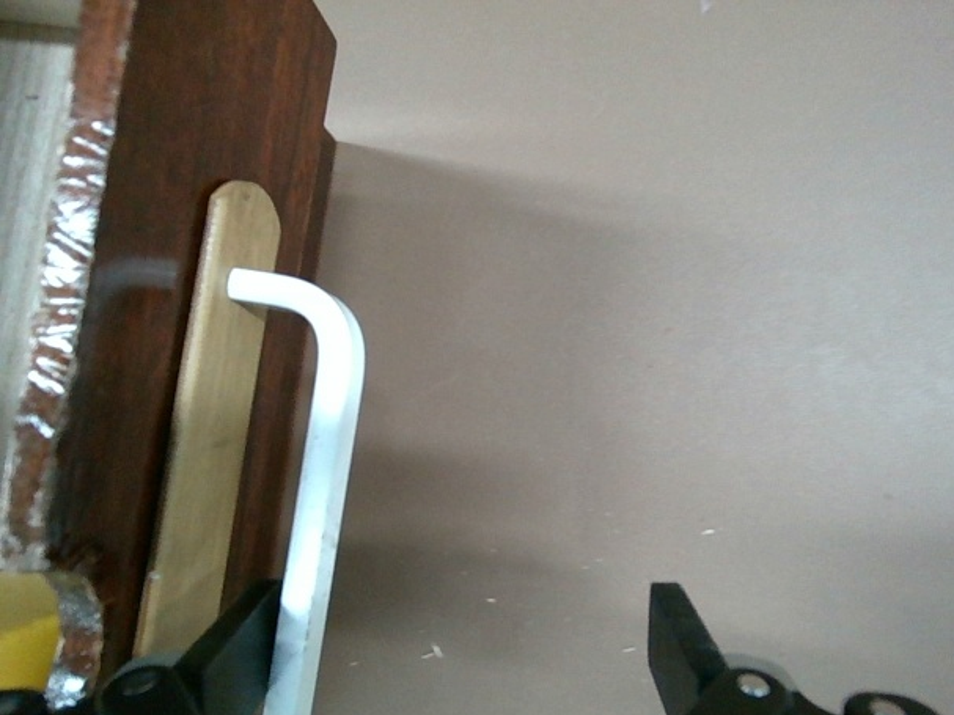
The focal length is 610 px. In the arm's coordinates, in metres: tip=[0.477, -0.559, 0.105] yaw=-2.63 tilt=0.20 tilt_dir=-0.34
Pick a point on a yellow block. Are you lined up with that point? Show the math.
Yellow block: at (29, 608)
Spot straight below the gripper: (520, 535)
Gap right in the picture ≈ -0.089 m
Gap up in the picture ≈ 0.013 m (as if seen from straight overhead; perspective puts the point's pixel below the landing spot)
Picture right, in the arm's axes = (cos(yaw), sin(yaw)) = (cos(-2.63), sin(-2.63)) = (-0.872, -0.490)
Picture up, in the arm's axes = (-sin(yaw), cos(yaw)) = (0.490, -0.872)
Move = gap right × picture right + gap up × picture up = -0.089 × (-0.872, -0.490) + 0.013 × (0.490, -0.872) = (0.084, 0.032) m
Goal = tip + move = (0.477, -0.559) + (0.084, 0.032) = (0.561, -0.527) m
Distance to move = √(0.084² + 0.032²) = 0.090 m
Lined up (within 0.02 m)? 0.090 ≥ 0.02, so no
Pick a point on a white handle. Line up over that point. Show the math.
White handle: at (308, 574)
Spot straight below the gripper: (520, 535)
Gap right in the picture ≈ -0.030 m
Gap up in the picture ≈ 0.018 m (as if seen from straight overhead; perspective puts the point's pixel below the landing spot)
Picture right, in the arm's axes = (cos(yaw), sin(yaw)) = (cos(-2.63), sin(-2.63)) = (-0.872, -0.490)
Picture up, in the arm's axes = (-sin(yaw), cos(yaw)) = (0.490, -0.872)
Move = gap right × picture right + gap up × picture up = -0.030 × (-0.872, -0.490) + 0.018 × (0.490, -0.872) = (0.035, -0.001) m
Goal = tip + move = (0.477, -0.559) + (0.035, -0.001) = (0.512, -0.560) m
Distance to move = √(0.035² + (-0.001)²) = 0.035 m
Lined up before moving (within 0.02 m)? 0.035 ≥ 0.02, so no
